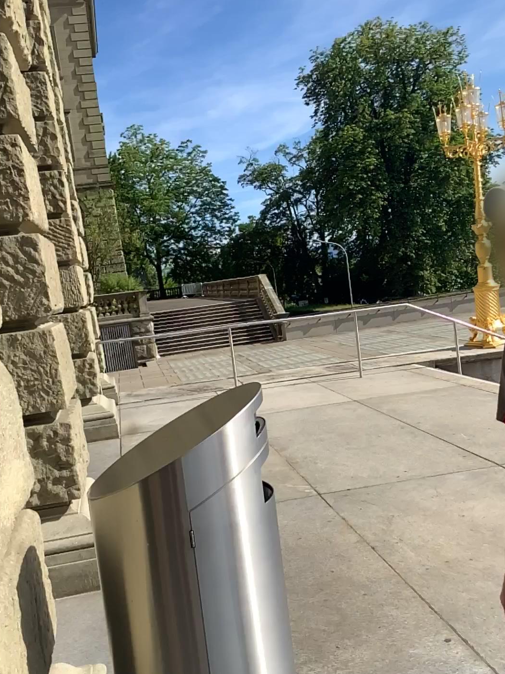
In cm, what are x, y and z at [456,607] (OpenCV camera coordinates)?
(91, 121, 334)

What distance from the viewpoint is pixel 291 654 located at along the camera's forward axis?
3093 mm

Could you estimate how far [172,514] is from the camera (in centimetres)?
187

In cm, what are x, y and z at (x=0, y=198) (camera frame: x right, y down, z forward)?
(-132, -73, 409)

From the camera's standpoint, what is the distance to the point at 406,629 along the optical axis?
3193 millimetres

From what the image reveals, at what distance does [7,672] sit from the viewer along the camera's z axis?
1677mm

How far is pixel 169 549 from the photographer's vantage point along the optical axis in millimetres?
1870

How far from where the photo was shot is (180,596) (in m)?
1.88

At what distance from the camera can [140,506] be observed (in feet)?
6.10

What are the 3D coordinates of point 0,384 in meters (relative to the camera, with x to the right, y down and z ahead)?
(-0.73, 0.14, 2.24)

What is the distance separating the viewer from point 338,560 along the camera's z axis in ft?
13.2

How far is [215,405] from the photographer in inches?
83.5
